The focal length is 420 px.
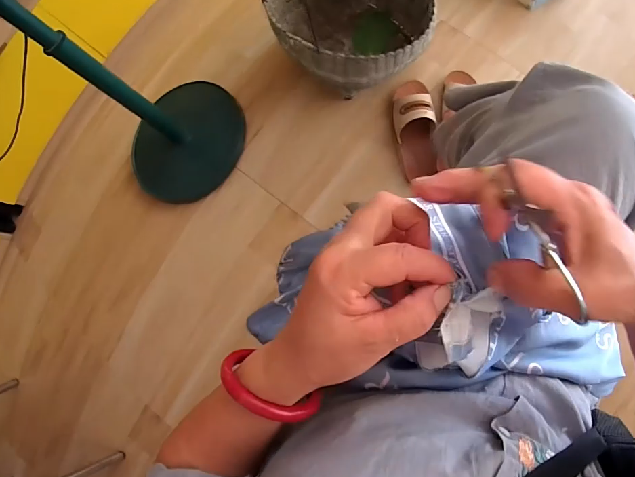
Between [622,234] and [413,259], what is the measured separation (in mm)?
109

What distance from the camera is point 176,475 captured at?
281 millimetres

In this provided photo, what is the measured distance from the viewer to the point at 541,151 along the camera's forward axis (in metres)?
0.275

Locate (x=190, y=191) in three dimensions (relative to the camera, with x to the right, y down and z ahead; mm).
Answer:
(-297, -113, 936)

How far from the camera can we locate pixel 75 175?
1.011 metres

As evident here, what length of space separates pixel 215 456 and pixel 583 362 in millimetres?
333

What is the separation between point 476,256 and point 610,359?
0.229m

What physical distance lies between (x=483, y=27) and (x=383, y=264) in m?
0.952

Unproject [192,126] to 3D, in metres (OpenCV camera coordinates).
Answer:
(-0.295, -0.261, 0.912)

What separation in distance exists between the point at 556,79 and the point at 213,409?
1.366 ft

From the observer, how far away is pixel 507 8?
35.19 inches

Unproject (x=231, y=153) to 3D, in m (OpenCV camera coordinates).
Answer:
(-0.203, -0.199, 0.940)

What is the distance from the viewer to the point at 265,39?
3.167 ft

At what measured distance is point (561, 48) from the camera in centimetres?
83.1

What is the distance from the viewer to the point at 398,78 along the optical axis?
911mm

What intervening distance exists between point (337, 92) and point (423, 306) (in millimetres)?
788

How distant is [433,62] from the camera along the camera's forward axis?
89.3 centimetres

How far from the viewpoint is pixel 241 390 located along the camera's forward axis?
0.842ft
